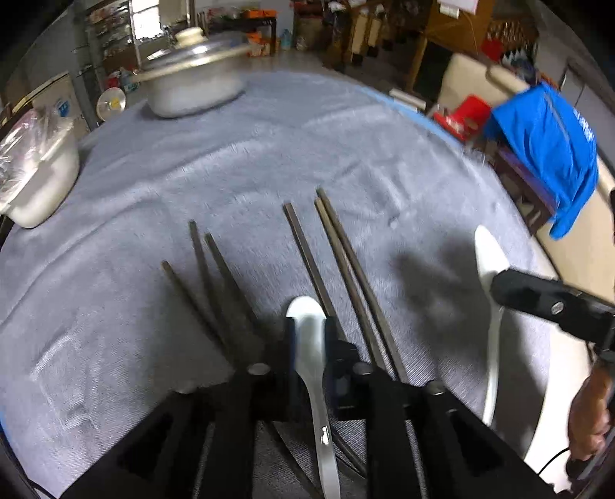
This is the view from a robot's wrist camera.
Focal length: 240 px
Input: What's the straight distance from the surface at (202, 328) over to the surface at (215, 443) (centimetres)? A rough figure will do.
Output: 11 centimeters
Input: What's the camera depth reading for the surface at (202, 328) (centimetres)? A rough figure will do.
Output: 14 centimeters
Input: If you stretched a string from the surface at (238, 362) straight to the surface at (220, 190), how long would it be (centimetres)? A rough figure will do.
Output: 15 centimeters
